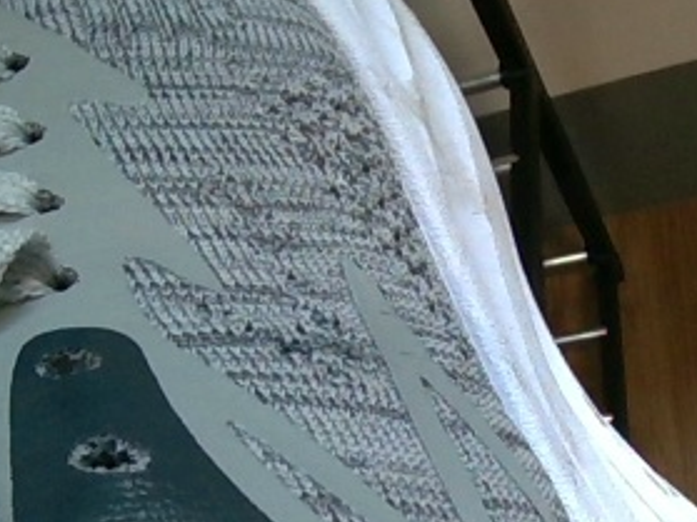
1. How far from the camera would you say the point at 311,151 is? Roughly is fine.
12 centimetres
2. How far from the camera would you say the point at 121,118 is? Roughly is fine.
11 centimetres
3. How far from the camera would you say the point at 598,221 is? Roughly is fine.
62 centimetres
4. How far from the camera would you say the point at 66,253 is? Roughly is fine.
10 centimetres
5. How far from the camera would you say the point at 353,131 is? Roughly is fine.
13 centimetres
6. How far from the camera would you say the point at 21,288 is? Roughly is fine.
9 centimetres
